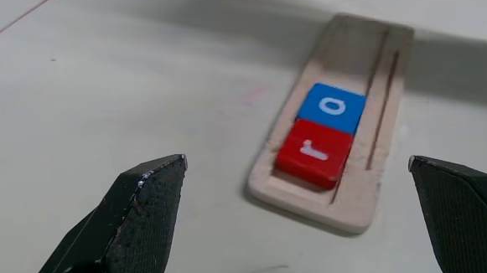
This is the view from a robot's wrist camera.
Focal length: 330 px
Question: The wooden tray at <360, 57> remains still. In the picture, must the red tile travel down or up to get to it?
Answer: up

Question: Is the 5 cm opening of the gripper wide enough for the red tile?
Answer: yes

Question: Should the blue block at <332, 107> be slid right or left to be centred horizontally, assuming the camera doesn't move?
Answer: left

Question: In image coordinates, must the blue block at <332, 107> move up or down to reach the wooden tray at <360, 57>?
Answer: up

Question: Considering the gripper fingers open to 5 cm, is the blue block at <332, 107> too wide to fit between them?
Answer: no

